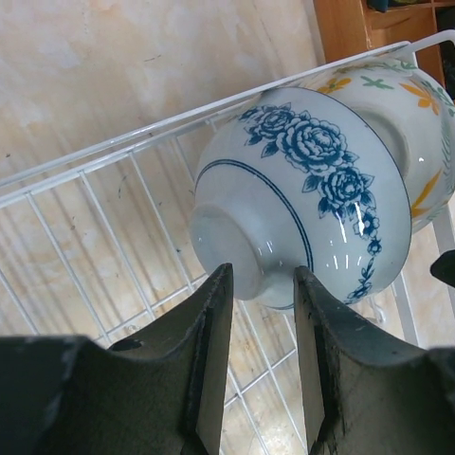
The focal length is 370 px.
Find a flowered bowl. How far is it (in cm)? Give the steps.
Position in the image: (300, 187)
Opposite edges: (194, 208), (402, 186)
Apparent size = √((402 - 194)² + (208 - 186)²) = 209 px
True size ≈ 8.7 cm
Distance = focal length · true size / apparent size = 370 · 8.7 / 209 = 15.4 cm
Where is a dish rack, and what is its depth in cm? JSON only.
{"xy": [41, 206], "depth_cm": 21.7}
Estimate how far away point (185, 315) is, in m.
0.094
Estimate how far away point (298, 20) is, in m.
0.302
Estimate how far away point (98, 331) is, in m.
0.238
